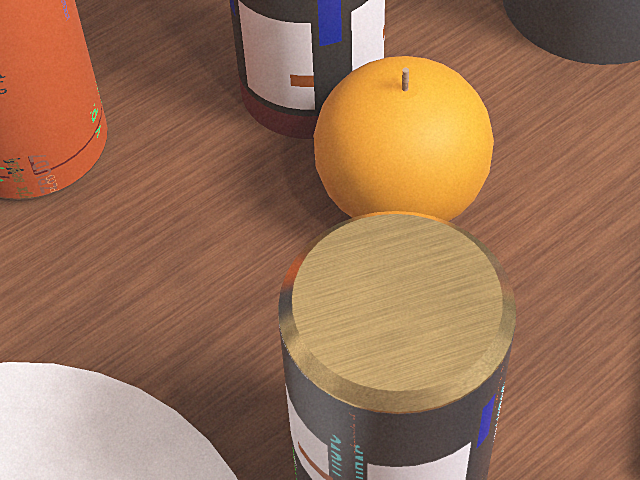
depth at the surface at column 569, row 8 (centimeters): 53.1
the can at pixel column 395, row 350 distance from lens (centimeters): 32.8
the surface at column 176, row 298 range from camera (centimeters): 48.5
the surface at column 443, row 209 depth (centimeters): 46.6
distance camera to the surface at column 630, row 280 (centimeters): 48.4
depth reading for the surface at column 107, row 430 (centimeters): 43.9
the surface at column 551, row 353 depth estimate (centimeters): 46.6
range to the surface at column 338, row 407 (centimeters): 32.9
